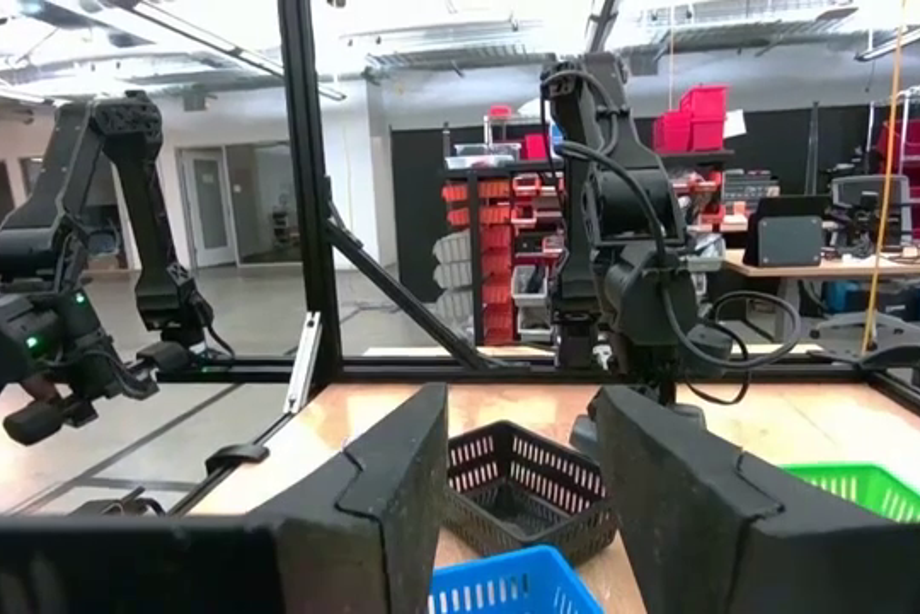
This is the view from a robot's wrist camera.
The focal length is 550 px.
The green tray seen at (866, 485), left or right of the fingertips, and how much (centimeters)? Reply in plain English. Just about 27.1cm to the right.
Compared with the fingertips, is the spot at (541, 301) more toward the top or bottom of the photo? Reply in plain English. The spot at (541, 301) is closer to the top edge than the fingertips.
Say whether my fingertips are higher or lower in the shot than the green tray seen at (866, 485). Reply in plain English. In the shot, the fingertips appear higher than the green tray seen at (866, 485).
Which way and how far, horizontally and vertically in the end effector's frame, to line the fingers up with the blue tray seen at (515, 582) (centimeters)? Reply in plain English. Move the gripper 1.7cm to the right and 19.4cm down.
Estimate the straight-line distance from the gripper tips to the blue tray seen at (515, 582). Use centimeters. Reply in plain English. Distance is 23.9cm.
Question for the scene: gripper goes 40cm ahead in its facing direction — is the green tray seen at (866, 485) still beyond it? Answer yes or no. no
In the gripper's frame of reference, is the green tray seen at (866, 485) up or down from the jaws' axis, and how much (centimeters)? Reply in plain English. 19.5cm down in the tool frame.
